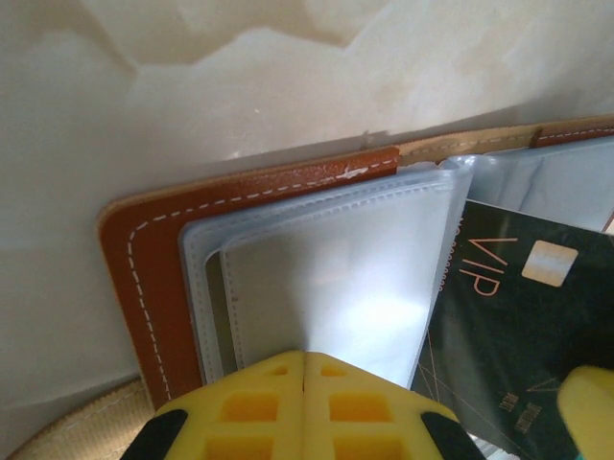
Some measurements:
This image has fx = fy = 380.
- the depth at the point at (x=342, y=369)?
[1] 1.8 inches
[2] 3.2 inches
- 2
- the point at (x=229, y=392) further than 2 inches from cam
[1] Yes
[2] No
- 1
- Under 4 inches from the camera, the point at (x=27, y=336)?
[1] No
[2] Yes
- 2
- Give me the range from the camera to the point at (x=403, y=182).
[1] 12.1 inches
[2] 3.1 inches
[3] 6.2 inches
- 2
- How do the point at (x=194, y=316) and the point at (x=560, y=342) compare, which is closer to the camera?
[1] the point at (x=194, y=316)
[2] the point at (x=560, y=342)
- 1
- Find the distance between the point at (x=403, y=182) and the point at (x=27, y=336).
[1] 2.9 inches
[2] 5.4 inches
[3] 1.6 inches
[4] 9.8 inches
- 1
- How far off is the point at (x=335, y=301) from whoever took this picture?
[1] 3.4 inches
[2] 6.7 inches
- 1
